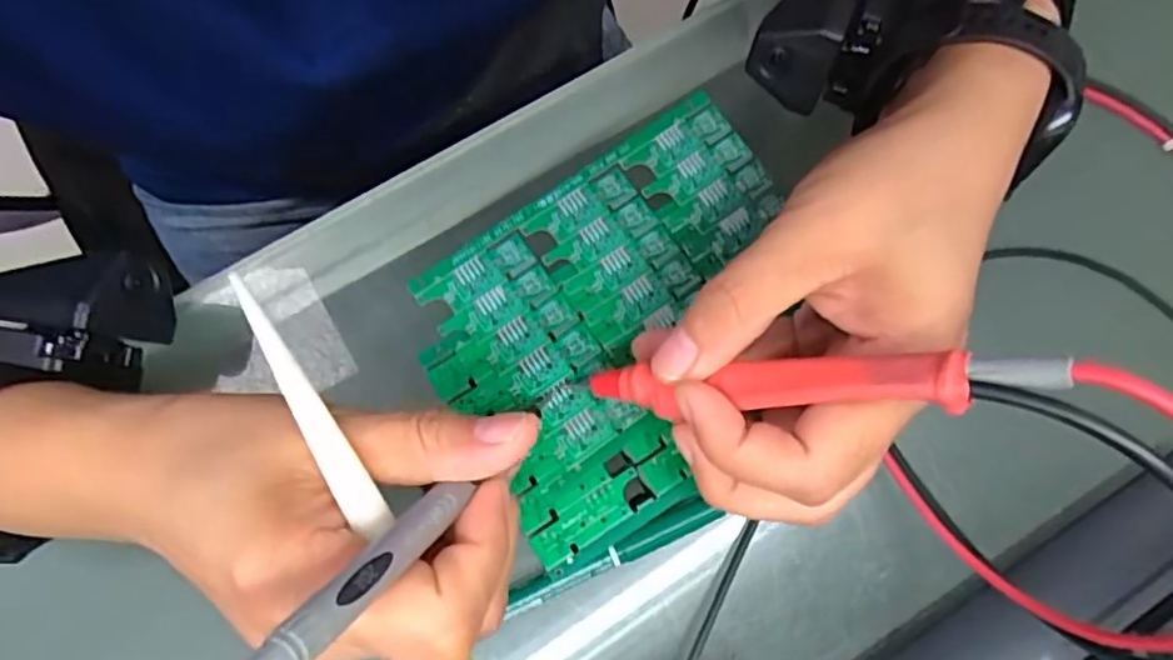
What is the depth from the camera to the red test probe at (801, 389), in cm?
20.0
